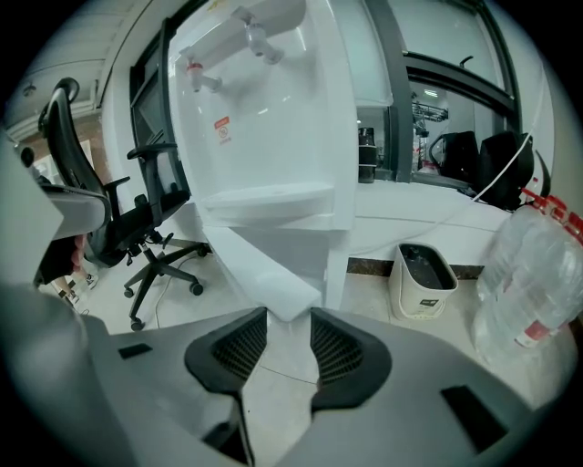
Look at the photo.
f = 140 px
How far apart, point to point, are the surface at (417, 211) and the surface at (203, 295)? Reply in plain English. distance from the surface at (417, 211) to the surface at (203, 295) is roughly 96.9 cm
Estimate how far from the lens the surface at (244, 125) is. Reply in plain English. The estimated depth of the surface at (244, 125) from the camera is 16.3 cm.
Can you see the dispenser? (yes/no) yes
